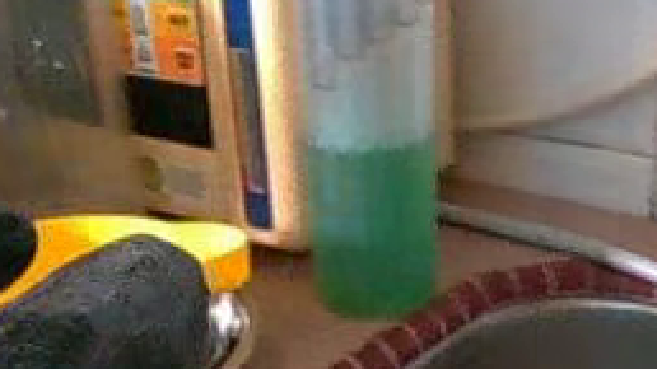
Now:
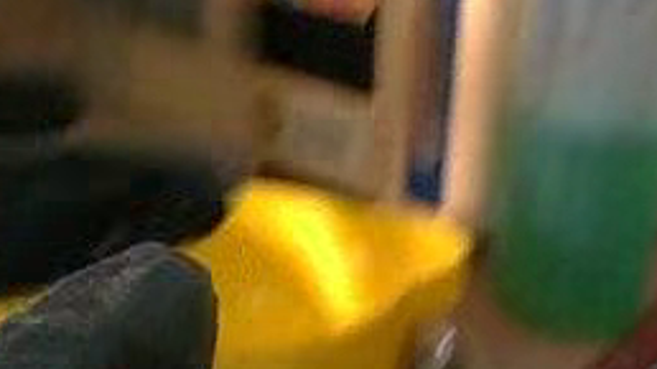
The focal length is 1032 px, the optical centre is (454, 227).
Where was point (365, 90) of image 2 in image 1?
[208, 142]
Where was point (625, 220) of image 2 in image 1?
[395, 218]
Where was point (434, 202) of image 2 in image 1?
[268, 224]
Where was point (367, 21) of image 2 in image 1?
[201, 89]
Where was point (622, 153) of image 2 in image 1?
[379, 166]
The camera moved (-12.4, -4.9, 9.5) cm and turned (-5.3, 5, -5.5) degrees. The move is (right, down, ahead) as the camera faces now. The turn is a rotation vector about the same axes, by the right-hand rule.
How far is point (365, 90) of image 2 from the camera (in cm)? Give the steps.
Match in image 1: (208, 142)
Lens distortion: small
Without the rotation = (208, 142) rotated by (5.3, -5, 5.5) degrees = (121, 13)
Shift in x = 121 - 365 = -244 px
Pixels from centre = 121 - 454 = -333 px
Depth = (focal length · move right - pixels from centre · move ahead) / shift = (1032 · (-12.4) - (-333) · 9.5) / (-244) = (-12796.8 - (-3163.5)) / (-244) = -9633.3 / (-244) = 39.5 cm
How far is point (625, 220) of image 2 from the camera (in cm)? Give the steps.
Match in image 1: (395, 218)
Lens distortion: small
Without the rotation = (395, 218) rotated by (5.3, -5, 5.5) degrees = (309, 112)
Shift in x = 309 - 625 = -316 px
Pixels from centre = 309 - 454 = -145 px
Depth = (focal length · move right - pixels from centre · move ahead) / shift = (1032 · (-12.4) - (-145) · 9.5) / (-316) = (-12796.8 - (-1377.5)) / (-316) = -11419.3 / (-316) = 36.1 cm
